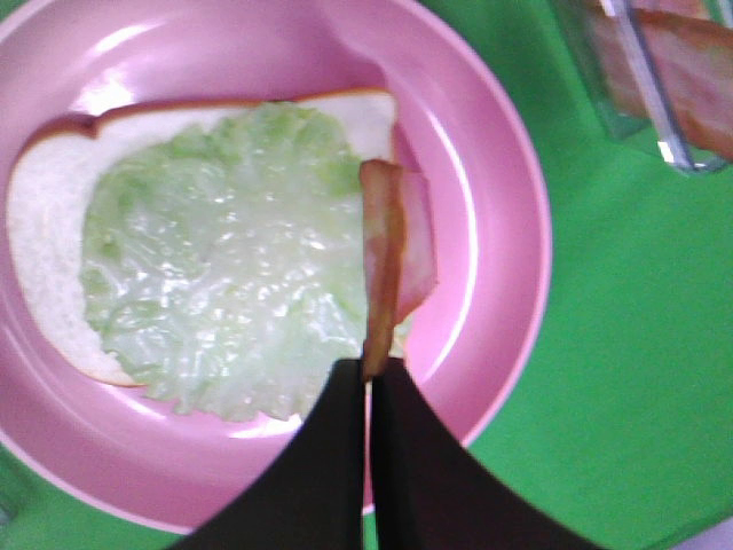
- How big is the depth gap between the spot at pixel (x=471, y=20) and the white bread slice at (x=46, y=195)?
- 3.3 centimetres
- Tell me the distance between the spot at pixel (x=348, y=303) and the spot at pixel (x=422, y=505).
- 13.8 centimetres
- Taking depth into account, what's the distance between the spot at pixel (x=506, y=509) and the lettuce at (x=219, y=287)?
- 14.6 centimetres
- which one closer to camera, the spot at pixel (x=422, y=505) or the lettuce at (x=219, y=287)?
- the spot at pixel (x=422, y=505)
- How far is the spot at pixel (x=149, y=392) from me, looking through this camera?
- 20.3 centimetres
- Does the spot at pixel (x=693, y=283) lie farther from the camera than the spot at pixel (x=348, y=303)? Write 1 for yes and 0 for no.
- 1
